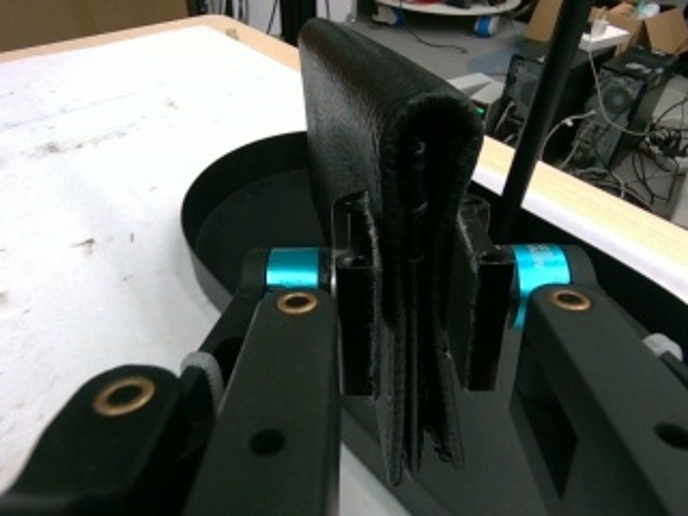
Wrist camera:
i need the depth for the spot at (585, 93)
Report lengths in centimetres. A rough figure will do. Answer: 143 cm
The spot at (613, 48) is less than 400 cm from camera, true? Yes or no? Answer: Yes
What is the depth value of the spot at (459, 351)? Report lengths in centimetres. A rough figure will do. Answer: 9 cm
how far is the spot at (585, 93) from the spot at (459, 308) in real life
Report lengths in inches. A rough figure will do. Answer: 64 in
